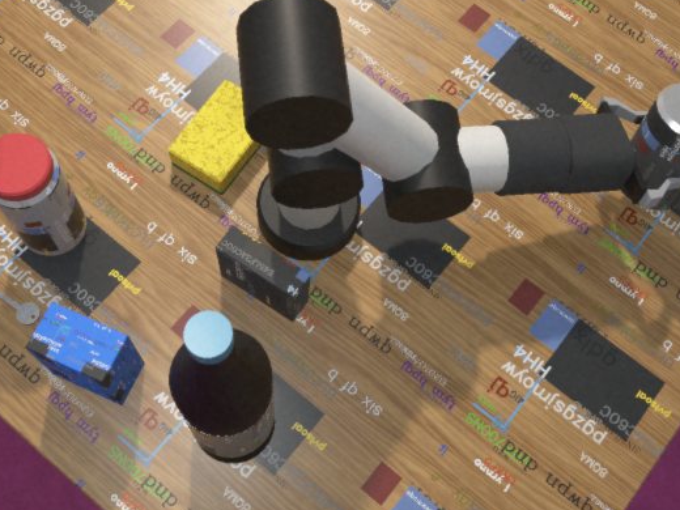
At what distance from the camera does the bottle @ (224, 389) appear? A rough figure will do. Answer in a sentence.
Relative to the camera, the bottle @ (224, 389) sits at a depth of 61 centimetres.

Determine whether the sponge @ (215, 141) is located at a distance greater than 44 centimetres from the camera.
Yes

Estimate the distance between the camera and the box @ (263, 273). A rough figure will do. Answer in a sentence.
In this image, the depth of the box @ (263, 273) is roughly 80 centimetres.

The spot at pixel (96, 130) is how far from the box @ (263, 273)? A rough figure will do. Answer in a sentence.
The vector from the box @ (263, 273) to the spot at pixel (96, 130) has a length of 27 centimetres.

what depth is the spot at pixel (232, 293) at
A rough figure will do. Answer in a sentence.
From the viewpoint of this photo, the spot at pixel (232, 293) is 87 centimetres away.

